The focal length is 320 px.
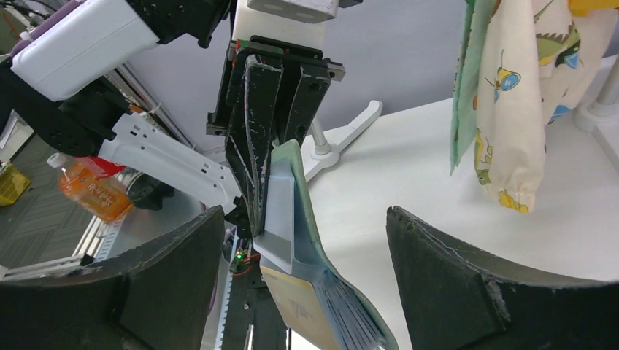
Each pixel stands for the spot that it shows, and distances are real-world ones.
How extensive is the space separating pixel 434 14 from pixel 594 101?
307mm

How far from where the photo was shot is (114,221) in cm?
80.1

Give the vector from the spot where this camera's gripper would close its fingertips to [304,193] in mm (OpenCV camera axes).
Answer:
(0, -7, 24)

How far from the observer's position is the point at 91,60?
0.31m

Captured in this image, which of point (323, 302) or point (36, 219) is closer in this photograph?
point (323, 302)

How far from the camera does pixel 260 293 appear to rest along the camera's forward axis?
536 millimetres

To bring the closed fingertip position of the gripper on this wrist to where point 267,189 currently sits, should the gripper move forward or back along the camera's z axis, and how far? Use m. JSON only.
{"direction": "forward", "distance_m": 0.068}

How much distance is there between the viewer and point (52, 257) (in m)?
2.11

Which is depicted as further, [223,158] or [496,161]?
[223,158]

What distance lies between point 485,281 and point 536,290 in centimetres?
1.5

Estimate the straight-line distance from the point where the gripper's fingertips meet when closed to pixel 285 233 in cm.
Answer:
5.0

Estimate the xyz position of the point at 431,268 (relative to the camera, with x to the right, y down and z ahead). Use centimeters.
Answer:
(3.7, 2.8, 9.5)

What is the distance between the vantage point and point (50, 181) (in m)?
2.84

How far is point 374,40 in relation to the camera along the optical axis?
0.63 meters

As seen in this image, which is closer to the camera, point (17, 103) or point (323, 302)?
point (323, 302)

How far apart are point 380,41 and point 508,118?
399mm

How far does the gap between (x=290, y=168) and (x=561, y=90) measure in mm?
365

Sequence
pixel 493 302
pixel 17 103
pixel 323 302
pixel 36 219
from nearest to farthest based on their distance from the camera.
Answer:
1. pixel 493 302
2. pixel 323 302
3. pixel 17 103
4. pixel 36 219

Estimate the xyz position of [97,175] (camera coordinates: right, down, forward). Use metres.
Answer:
(-0.444, -0.002, 0.661)

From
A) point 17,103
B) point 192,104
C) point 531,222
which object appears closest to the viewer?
point 17,103

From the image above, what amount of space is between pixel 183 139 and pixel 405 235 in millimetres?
794

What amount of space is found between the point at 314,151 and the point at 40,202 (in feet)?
9.96

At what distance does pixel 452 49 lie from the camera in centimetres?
64.1

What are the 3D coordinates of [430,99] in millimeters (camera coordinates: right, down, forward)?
(285, -179, 732)

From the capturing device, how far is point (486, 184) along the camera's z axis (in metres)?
0.39

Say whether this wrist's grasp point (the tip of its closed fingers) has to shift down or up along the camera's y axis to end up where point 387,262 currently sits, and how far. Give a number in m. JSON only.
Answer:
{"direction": "down", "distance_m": 0.120}

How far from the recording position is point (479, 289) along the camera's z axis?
6.8 cm
